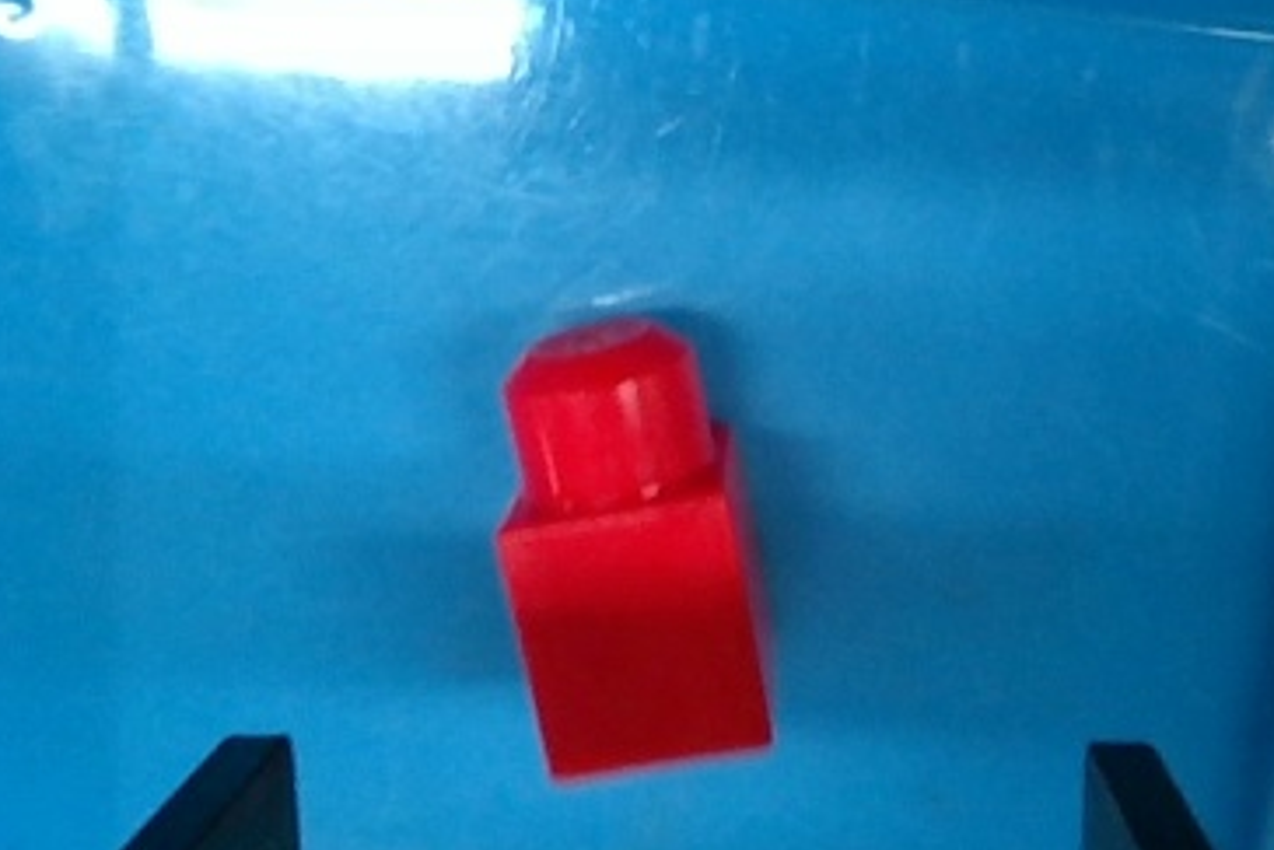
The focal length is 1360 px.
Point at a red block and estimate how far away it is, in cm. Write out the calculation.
Location: (628, 561)
Opposite edges: (588, 328), (660, 759)
Size in the image = √((660 - 588)² + (759 - 328)²) = 437 px
Physical size ≈ 6.0 cm
Distance from the camera = focal length · physical size / size in the image = 1360 · 6.0 / 437 = 18.7 cm
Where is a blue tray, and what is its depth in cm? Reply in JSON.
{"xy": [1156, 208], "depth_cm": 19.8}
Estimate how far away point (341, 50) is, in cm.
19.3
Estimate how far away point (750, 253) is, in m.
0.200
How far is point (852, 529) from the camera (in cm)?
20.9
